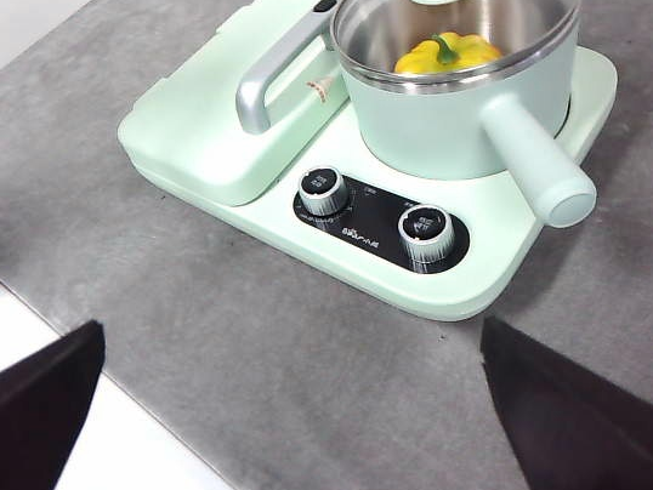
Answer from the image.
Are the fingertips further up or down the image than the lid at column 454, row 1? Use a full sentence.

The fingertips are further down in the image.

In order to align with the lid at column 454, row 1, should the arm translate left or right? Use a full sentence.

To reach the lid at column 454, row 1, the hand has to go right.

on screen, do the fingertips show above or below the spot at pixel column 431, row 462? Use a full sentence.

The fingertips appear above the spot at pixel column 431, row 462 in the frame.

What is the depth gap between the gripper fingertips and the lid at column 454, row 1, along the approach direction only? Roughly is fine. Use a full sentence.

For the fingertips to be even with the lid at column 454, row 1, the arm must advance 28 cm.

